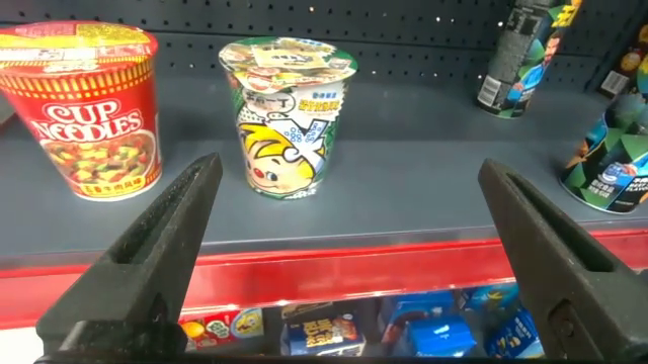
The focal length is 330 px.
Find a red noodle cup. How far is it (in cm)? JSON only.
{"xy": [91, 111], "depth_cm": 19.1}
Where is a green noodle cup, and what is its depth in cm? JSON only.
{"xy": [289, 115], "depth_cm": 20.9}
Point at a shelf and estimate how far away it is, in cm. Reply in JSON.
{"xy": [406, 192], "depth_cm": 29.0}
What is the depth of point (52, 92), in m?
0.177
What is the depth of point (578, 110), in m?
0.494
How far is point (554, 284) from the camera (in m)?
0.082
